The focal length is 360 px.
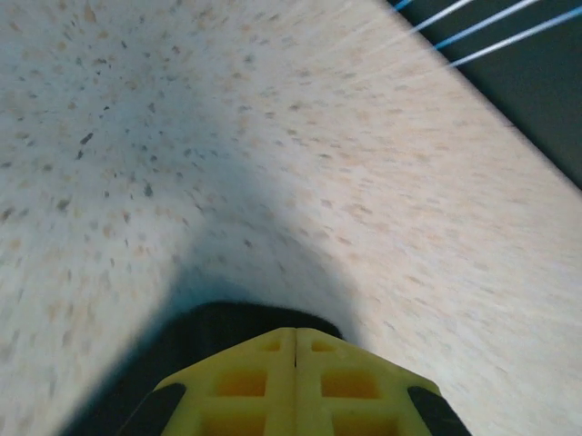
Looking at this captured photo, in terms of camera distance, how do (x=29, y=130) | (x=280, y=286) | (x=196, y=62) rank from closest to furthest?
(x=29, y=130) < (x=196, y=62) < (x=280, y=286)

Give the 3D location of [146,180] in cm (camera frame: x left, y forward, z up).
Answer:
(5.3, 12.9, 1.4)

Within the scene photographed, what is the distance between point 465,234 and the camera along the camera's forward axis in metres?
0.226

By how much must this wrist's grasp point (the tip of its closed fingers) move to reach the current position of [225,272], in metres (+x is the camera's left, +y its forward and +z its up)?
(0.028, 0.051, 0.012)

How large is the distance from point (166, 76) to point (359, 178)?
0.100 metres

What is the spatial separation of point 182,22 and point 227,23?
0.019 metres

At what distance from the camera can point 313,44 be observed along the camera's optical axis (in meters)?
0.165

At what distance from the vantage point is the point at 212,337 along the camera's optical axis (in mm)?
139

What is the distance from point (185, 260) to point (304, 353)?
76 mm

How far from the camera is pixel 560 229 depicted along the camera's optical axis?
11.51 inches

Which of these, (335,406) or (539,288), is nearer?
(335,406)

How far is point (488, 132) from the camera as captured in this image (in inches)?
9.39

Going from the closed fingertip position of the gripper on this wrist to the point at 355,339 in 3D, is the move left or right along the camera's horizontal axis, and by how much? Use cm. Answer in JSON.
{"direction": "right", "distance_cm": 3.1}

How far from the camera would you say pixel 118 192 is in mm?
124

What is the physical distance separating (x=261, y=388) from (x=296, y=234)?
94 mm

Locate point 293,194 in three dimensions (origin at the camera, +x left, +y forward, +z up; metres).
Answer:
(-0.001, 0.160, 0.010)

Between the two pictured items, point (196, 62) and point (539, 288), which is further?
point (539, 288)

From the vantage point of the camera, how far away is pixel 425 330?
20.7cm

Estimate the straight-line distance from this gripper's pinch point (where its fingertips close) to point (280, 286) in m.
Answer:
0.065

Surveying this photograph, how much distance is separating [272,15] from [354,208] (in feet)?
0.315

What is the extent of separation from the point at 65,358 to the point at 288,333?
83 millimetres

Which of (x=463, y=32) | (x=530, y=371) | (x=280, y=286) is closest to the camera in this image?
(x=280, y=286)

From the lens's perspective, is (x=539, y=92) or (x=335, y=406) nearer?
(x=335, y=406)

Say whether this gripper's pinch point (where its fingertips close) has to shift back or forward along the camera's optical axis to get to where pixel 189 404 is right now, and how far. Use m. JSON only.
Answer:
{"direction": "back", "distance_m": 0.035}

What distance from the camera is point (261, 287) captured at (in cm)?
15.3

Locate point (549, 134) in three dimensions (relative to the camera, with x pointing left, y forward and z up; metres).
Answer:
(-0.188, 0.254, 0.060)

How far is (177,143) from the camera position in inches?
5.28
